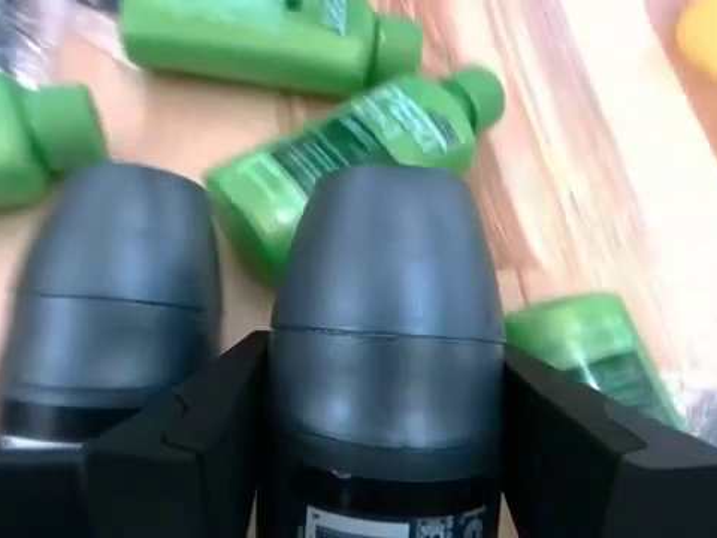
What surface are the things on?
A light wood-grain surface
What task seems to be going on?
Picking up a dark bottle
aim check on the green bottle at (350, 142), tolerance 1.7 centimeters
Format: JSON
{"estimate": false}
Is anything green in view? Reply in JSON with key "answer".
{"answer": "yes"}
I need the approach-axis distance from the fingertips to the green bottle at (350, 142). [centimetres] Format: JSON
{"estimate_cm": 4.3}
